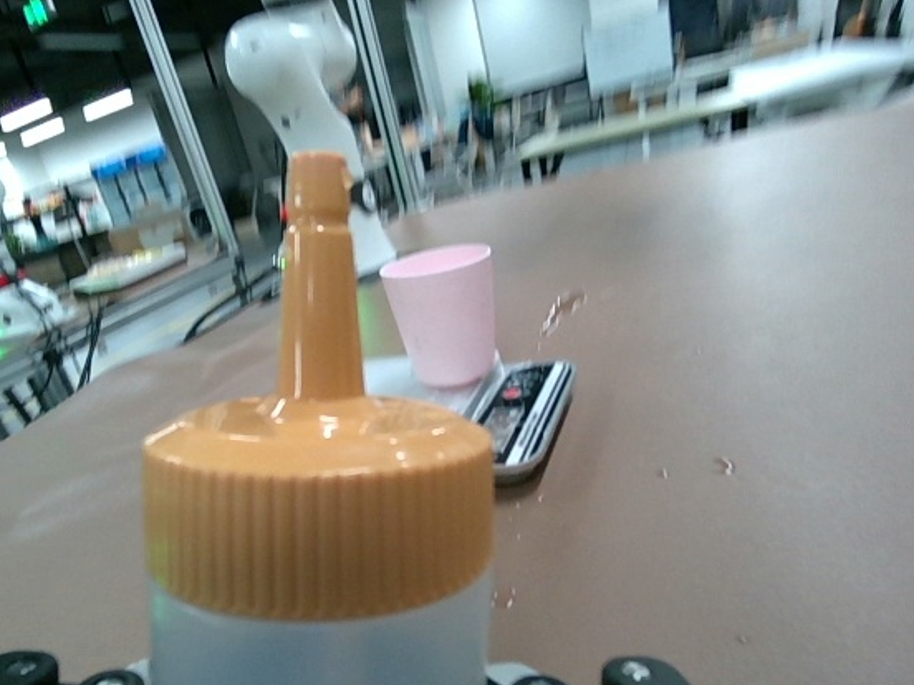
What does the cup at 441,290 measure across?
around 6.4 centimeters
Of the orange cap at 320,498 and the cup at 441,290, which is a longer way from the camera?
the cup
